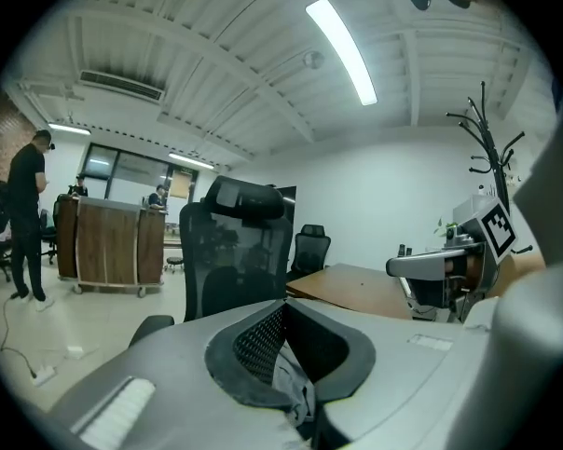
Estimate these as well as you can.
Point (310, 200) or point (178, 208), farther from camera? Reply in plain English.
That would be point (178, 208).

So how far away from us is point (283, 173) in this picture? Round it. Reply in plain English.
I'd say 2.7 metres.

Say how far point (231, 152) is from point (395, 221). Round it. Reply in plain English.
approx 3.3 metres

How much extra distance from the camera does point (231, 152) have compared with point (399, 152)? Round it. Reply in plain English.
It's 1.5 metres deeper.

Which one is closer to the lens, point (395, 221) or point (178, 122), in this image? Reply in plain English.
Point (395, 221).

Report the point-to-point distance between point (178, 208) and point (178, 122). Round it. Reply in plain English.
About 2.4 metres, straight-line.

